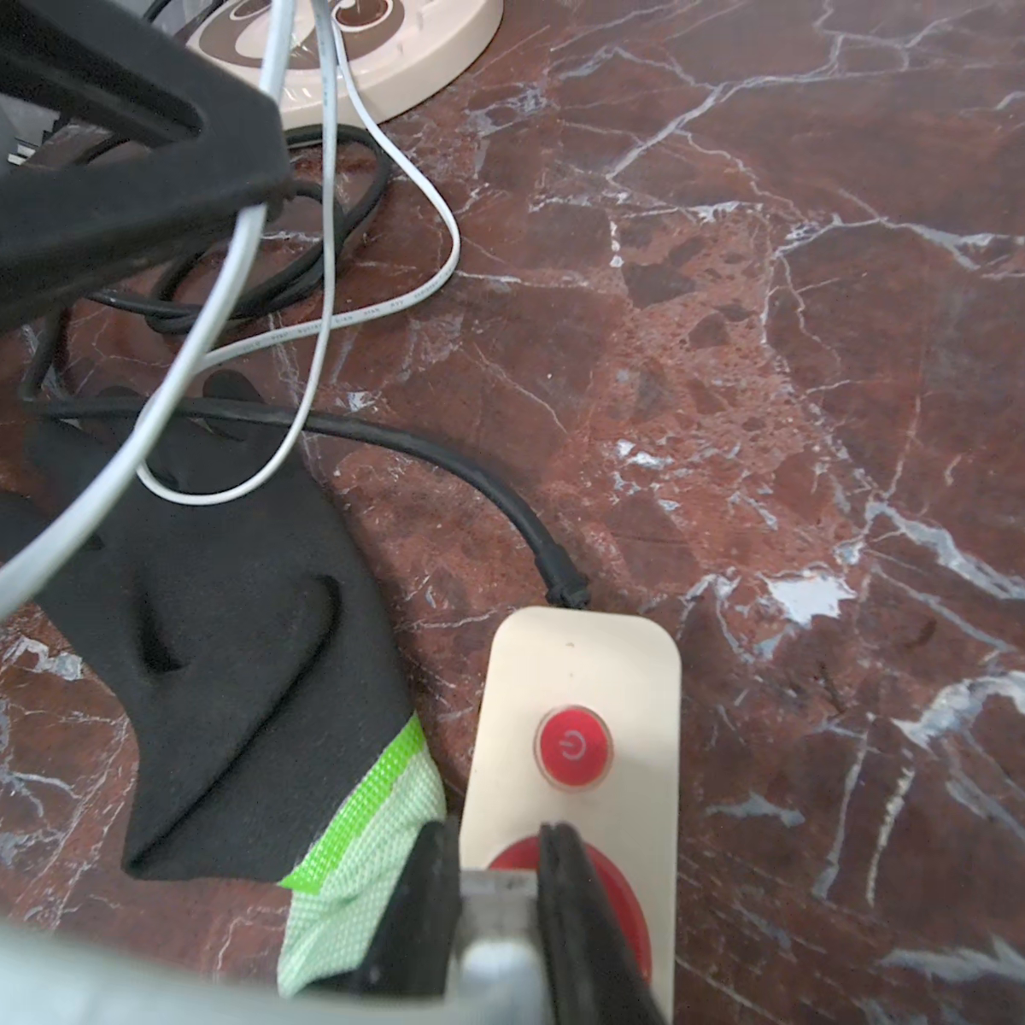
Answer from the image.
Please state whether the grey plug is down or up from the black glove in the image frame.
down
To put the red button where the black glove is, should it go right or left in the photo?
left
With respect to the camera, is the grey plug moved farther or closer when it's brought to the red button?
farther
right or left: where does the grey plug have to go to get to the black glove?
left
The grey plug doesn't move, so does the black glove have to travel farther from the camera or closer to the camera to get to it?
closer
